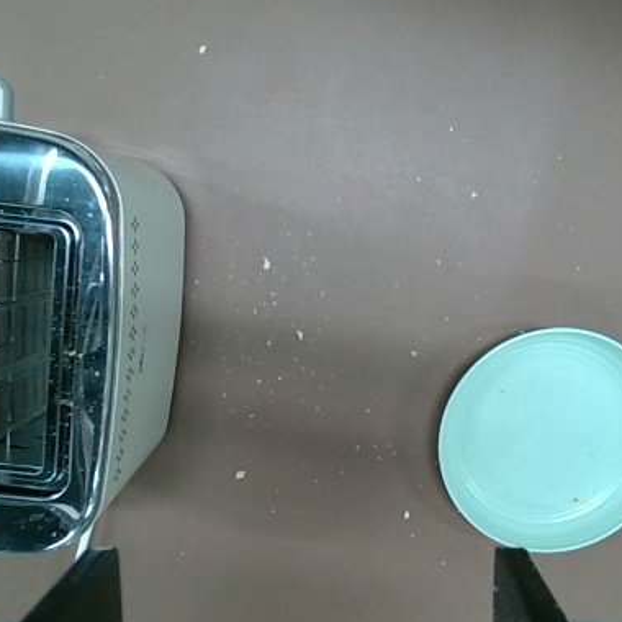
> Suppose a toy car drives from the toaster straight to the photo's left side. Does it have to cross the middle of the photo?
No.
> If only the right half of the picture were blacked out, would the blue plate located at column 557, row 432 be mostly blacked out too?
Yes.
